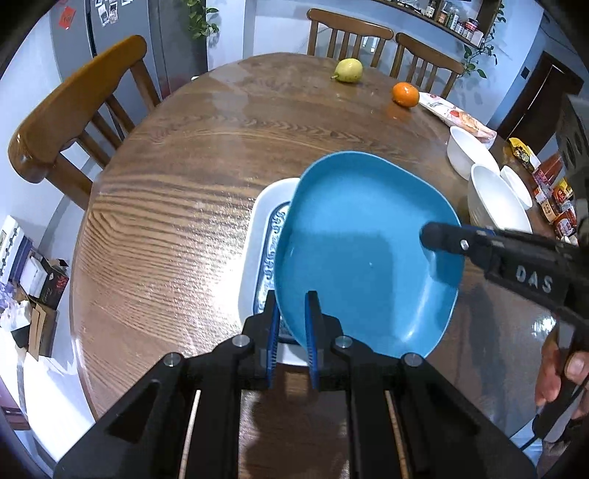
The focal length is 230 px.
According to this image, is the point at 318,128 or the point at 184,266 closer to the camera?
the point at 184,266

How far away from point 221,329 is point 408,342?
13.0 cm

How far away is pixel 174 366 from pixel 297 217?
0.332 feet

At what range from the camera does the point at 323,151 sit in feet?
0.840

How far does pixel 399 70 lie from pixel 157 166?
1.254 m

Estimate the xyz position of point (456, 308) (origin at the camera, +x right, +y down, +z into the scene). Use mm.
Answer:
(165, 69, 182)

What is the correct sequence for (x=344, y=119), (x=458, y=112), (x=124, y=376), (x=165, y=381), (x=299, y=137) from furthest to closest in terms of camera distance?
1. (x=458, y=112)
2. (x=344, y=119)
3. (x=299, y=137)
4. (x=124, y=376)
5. (x=165, y=381)

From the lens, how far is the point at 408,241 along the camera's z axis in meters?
0.139

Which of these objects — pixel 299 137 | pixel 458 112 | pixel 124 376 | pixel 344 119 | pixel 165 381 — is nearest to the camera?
pixel 165 381

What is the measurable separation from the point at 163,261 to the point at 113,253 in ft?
0.201

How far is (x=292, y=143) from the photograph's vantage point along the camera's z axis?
25.7 centimetres

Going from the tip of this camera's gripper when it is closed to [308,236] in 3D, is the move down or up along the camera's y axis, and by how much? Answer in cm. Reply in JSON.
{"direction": "up", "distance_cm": 3.7}

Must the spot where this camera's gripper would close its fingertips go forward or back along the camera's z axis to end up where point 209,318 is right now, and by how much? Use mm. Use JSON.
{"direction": "forward", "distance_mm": 24}

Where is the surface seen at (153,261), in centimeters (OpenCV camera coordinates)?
(-12.3, 1.7, 16.7)

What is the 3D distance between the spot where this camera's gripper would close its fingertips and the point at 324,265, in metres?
0.027

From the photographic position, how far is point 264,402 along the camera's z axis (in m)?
0.130

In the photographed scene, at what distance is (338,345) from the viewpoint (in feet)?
0.248

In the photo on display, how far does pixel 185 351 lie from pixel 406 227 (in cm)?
18.2

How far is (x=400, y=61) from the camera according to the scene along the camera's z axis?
2.641 feet

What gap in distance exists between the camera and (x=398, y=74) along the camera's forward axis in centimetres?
92.8

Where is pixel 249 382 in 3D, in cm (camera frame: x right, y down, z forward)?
(-1.6, 4.9, 6.6)

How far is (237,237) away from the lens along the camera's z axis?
0.189 metres

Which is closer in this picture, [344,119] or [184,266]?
[184,266]

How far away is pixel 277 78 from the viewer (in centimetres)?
35.6

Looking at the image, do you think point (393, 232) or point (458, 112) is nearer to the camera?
point (393, 232)

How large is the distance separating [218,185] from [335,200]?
130mm

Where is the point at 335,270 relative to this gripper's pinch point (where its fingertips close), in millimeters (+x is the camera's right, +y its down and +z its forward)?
(24, -17, 3)
